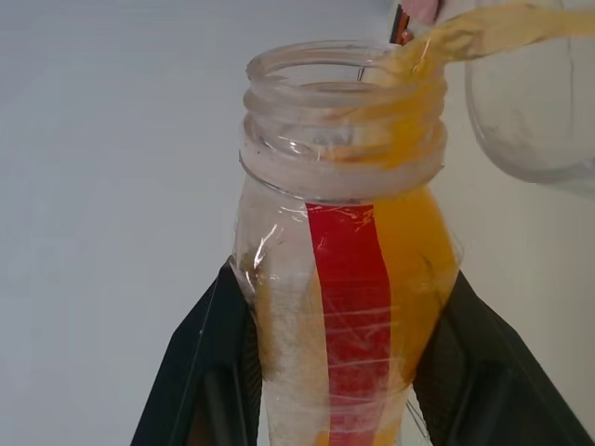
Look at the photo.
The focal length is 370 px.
From the camera, how far is point (x=418, y=321)? about 65 millimetres
How far off is point (x=330, y=373) from whoever took this picture? about 72 millimetres
How much distance separates the camera from point (x=312, y=295)? about 64 millimetres
Need depth of point (x=378, y=272) from the camera. about 63 millimetres
How far apart, point to point, are point (x=418, y=321) and point (x=330, y=373)? about 20 millimetres
Please compute the straight-line distance between point (x=285, y=282) and point (x=378, y=272). about 16 millimetres
Estimate the distance between the camera and point (x=247, y=338). about 67 millimetres
